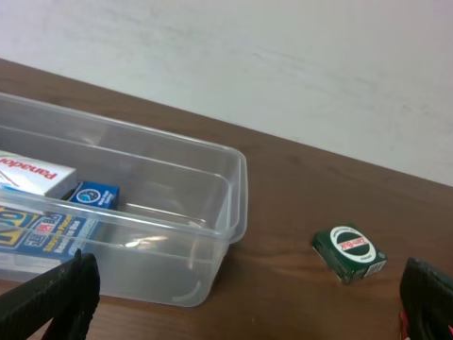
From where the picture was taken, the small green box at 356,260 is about 33.4 centimetres away.
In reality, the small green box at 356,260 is 6.2 centimetres wide.
